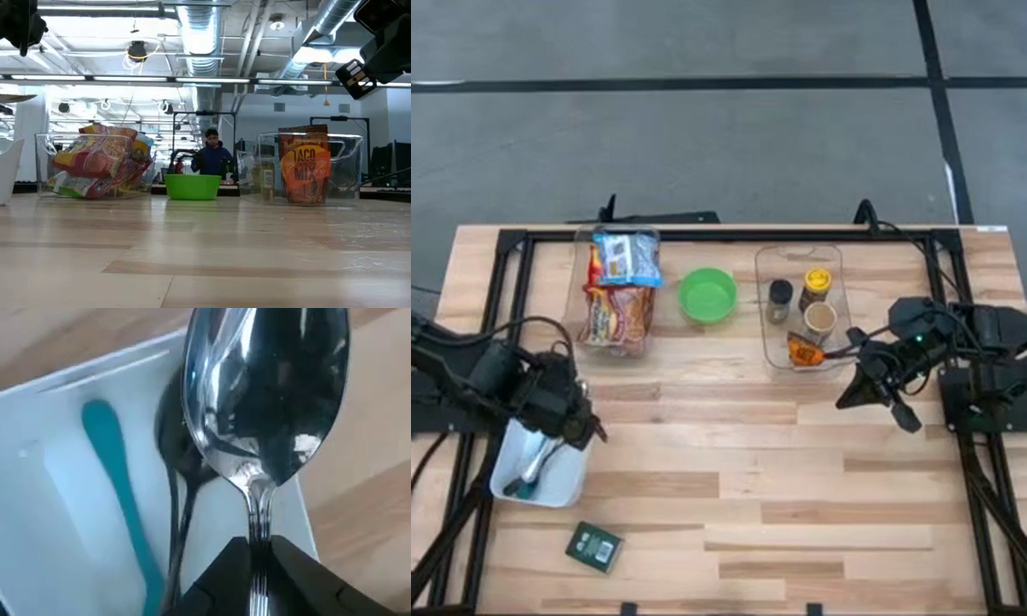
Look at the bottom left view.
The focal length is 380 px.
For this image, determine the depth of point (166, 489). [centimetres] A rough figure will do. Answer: 23 cm
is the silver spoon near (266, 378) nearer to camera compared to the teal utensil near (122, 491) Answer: yep
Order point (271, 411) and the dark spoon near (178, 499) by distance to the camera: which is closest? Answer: point (271, 411)
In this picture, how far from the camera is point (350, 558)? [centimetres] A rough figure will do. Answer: 25 cm
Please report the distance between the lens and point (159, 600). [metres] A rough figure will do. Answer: 0.24 m
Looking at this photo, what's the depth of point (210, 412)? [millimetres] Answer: 94 mm
